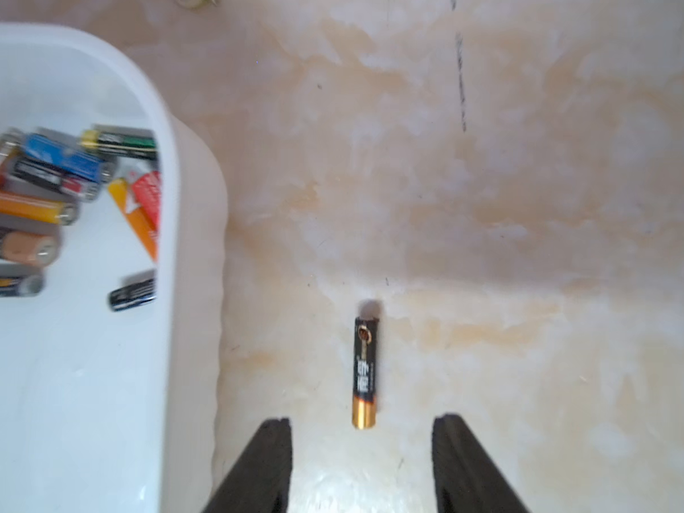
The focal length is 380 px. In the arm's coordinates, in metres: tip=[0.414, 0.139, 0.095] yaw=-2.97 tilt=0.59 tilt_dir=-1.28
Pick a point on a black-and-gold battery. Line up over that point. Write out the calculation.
Black-and-gold battery: pixel (363, 324)
Where the gripper would land: (372, 379)
Error right in the picture ≈ -0.003 m
Error up in the picture ≈ 0.021 m
Picture right, in the arm's axes = (cos(yaw), sin(yaw)) = (cos(-2.97), sin(-2.97)) = (-0.985, -0.171)
Picture up, in the arm's axes = (-sin(yaw), cos(yaw)) = (0.171, -0.985)
Move = error right × picture right + error up × picture up = -0.003 × (-0.985, -0.171) + 0.021 × (0.171, -0.985) = (0.007, -0.020) m
Goal = tip + move = (0.414, 0.139) + (0.007, -0.020) = (0.421, 0.119) m
Length of the move = √(0.007² + (-0.020)²) = 0.021 m
Already lined up (within 0.02 m)? 0.021 ≥ 0.02, so no
